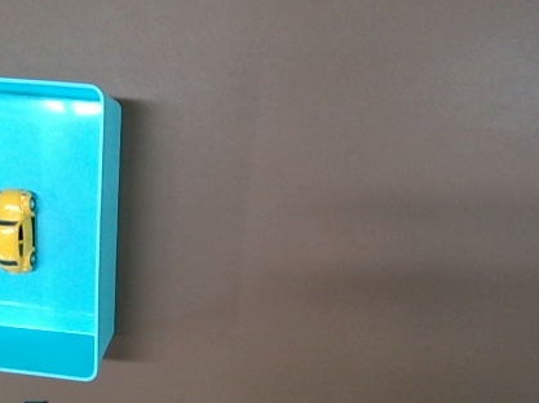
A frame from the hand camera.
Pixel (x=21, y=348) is 44 mm above the work surface.
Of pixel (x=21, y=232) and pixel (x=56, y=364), pixel (x=56, y=364) is higher.
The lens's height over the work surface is 603 mm.
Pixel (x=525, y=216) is 0 mm above the work surface.
